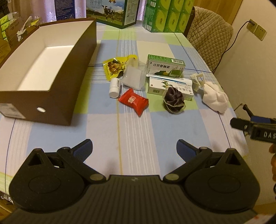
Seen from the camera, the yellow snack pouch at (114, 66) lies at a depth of 0.36 metres.
